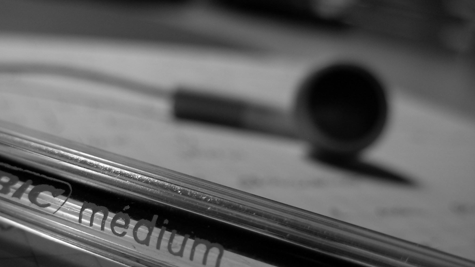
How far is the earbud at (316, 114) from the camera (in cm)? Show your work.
Edge pixels: (173, 110), (387, 110)
True span ≈ 3.8 cm
Span in the image = 387 - 173 = 214 px
Focal length ≈ 620 px
Distance from the camera = focal length · true span / span in the image = 620 · 3.8 / 214 = 11.0 cm
